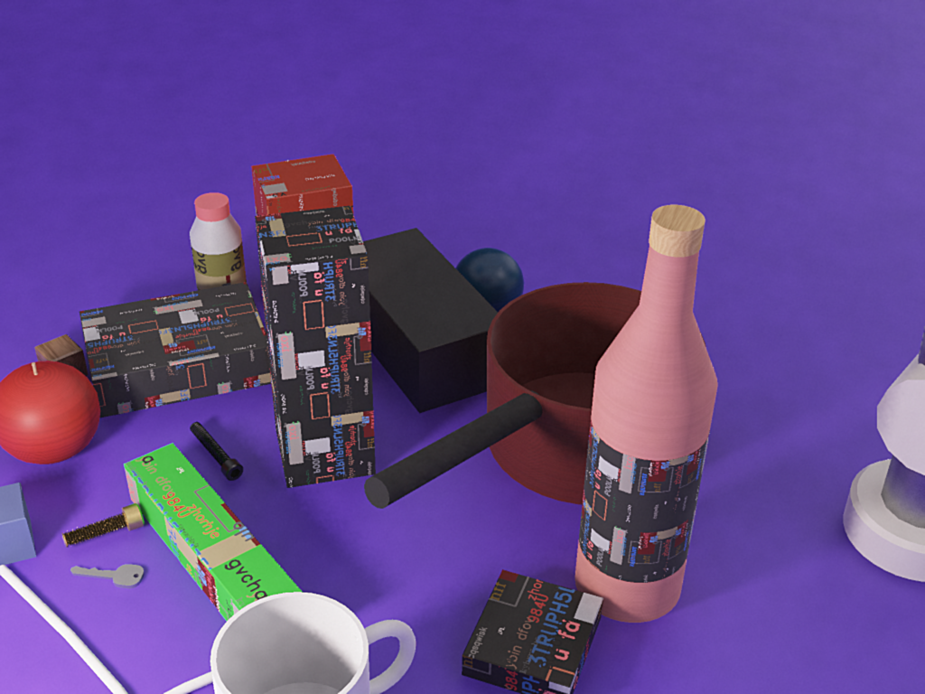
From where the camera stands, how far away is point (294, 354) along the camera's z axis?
87.6 cm

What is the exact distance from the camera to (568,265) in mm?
1214

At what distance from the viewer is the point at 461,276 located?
107.5cm

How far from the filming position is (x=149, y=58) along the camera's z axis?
1602 millimetres

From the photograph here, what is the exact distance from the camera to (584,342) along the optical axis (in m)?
1.049

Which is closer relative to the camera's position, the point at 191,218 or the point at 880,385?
the point at 880,385

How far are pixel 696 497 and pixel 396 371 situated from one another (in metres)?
0.331

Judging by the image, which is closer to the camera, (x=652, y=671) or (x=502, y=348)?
(x=652, y=671)

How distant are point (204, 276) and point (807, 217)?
631 millimetres

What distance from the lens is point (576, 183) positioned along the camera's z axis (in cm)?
134.8

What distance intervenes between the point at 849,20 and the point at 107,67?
1.030 metres

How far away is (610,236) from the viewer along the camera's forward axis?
4.132 feet

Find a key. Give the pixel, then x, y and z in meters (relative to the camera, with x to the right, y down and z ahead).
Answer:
(117,576), at (-0.245, 0.163, 0.869)

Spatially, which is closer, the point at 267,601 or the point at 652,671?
the point at 267,601

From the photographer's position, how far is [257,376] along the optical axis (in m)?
1.044

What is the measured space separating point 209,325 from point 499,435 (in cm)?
32.1

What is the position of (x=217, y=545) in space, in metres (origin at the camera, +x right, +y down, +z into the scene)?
(-0.170, 0.137, 0.848)

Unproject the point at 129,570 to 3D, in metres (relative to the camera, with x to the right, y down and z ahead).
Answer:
(-0.238, 0.160, 0.874)
